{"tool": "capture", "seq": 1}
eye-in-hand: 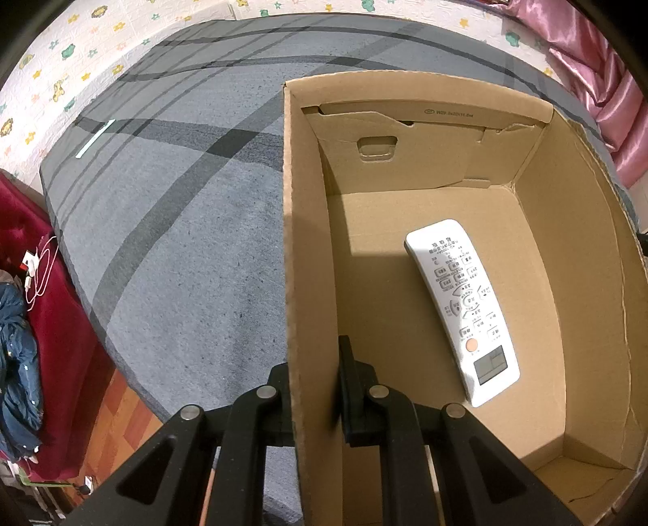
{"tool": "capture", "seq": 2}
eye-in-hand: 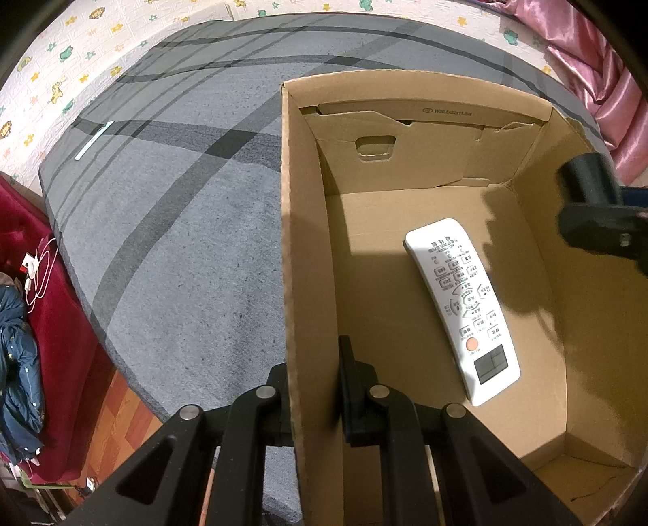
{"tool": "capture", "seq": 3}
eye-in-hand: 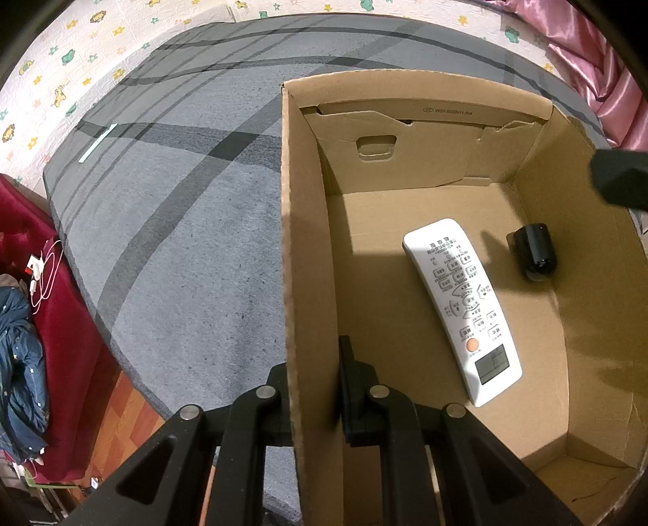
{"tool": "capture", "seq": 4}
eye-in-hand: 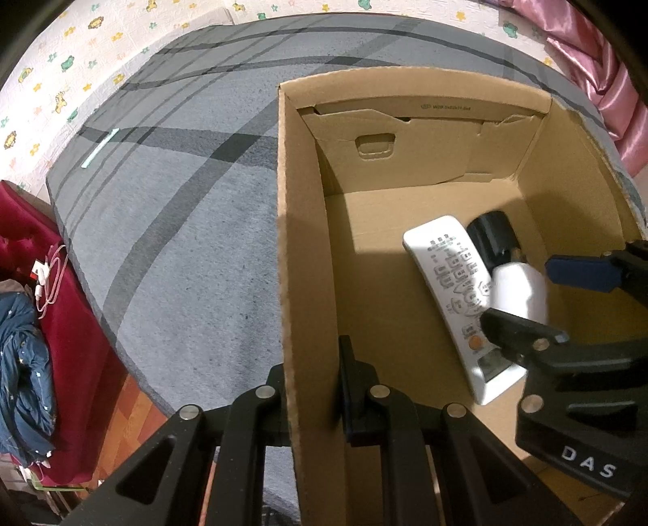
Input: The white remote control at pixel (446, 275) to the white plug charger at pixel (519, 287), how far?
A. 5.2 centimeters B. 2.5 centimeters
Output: A.
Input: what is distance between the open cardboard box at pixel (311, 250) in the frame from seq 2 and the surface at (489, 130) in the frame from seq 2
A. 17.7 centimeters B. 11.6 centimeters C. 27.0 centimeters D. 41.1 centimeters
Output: A.
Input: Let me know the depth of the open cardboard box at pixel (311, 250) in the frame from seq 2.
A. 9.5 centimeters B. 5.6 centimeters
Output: A.
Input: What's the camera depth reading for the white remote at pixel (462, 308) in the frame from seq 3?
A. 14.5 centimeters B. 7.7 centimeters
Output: A.
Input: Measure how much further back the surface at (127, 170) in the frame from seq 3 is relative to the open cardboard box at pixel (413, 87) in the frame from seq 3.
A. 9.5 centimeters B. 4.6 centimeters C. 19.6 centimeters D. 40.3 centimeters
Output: C.
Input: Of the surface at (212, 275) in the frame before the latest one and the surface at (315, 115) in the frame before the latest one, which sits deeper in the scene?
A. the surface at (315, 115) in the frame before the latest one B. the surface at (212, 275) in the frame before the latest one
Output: B.
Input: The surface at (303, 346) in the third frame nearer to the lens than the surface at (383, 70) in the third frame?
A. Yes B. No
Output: A.
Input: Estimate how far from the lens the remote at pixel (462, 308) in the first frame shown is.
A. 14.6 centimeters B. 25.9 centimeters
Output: A.
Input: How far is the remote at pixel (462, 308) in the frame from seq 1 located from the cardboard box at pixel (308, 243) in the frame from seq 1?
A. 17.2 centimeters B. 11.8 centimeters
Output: B.
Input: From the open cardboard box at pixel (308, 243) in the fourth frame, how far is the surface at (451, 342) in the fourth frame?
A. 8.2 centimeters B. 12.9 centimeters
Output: B.
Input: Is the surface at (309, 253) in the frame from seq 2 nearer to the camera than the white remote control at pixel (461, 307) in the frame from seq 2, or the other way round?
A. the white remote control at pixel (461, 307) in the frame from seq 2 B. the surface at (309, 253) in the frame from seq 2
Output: B.
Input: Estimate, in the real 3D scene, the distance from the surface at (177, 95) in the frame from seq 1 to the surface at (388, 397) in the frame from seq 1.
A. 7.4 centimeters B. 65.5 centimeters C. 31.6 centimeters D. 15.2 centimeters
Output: B.
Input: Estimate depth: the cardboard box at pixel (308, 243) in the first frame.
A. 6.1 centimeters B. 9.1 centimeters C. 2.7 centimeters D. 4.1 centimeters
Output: B.
